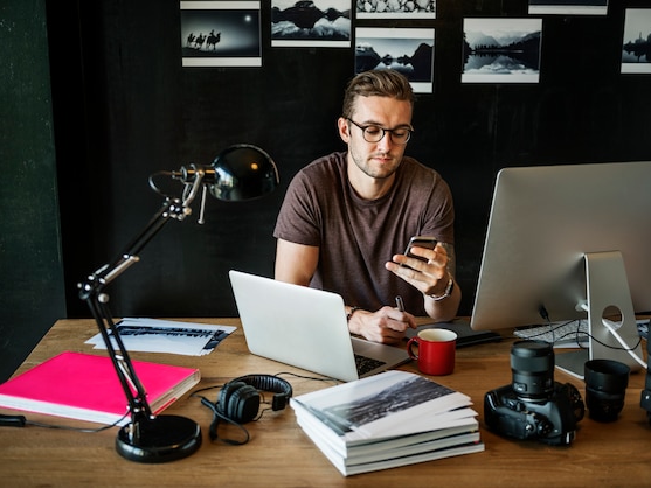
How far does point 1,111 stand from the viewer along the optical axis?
2.52 meters

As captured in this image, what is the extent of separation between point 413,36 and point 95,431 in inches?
78.3

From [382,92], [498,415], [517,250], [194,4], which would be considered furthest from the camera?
[194,4]

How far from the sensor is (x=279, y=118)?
2746 millimetres

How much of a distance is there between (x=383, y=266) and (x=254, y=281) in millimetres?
808

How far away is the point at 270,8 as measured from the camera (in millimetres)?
2677

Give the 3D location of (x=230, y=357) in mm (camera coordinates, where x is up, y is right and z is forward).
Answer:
(-276, -230, 1683)

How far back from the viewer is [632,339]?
1657 millimetres

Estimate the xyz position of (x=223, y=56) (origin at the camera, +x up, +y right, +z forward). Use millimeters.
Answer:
(729, -395, 2698)

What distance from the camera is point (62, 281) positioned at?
267 centimetres

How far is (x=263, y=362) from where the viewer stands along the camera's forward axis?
1.65 meters

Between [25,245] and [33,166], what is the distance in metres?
0.30

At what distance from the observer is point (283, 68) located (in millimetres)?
2712

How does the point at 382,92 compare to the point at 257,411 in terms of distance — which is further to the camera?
the point at 382,92

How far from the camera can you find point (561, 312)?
169 cm

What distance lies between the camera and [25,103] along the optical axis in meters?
2.53

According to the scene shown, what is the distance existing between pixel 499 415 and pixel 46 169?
6.44ft

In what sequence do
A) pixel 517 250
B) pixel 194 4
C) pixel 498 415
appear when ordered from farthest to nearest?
pixel 194 4, pixel 517 250, pixel 498 415

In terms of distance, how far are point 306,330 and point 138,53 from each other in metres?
1.64

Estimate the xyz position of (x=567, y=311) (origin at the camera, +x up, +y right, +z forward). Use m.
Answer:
(-0.16, 0.59, 1.69)

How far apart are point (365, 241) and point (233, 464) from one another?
46.8 inches

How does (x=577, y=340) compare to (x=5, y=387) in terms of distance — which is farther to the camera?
(x=577, y=340)
